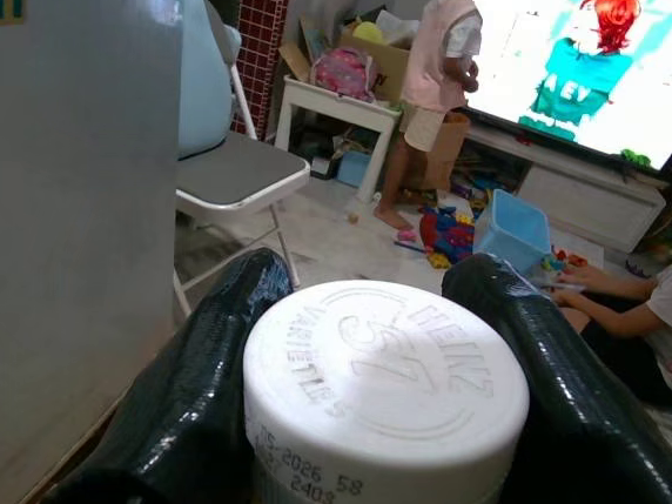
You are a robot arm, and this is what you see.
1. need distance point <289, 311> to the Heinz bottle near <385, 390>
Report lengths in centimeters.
about 1.8 centimeters
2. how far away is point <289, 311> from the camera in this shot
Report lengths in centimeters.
about 6.9 centimeters
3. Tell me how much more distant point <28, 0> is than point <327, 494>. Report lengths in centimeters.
about 31.5 centimeters
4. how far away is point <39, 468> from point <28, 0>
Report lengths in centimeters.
about 54.5 centimeters
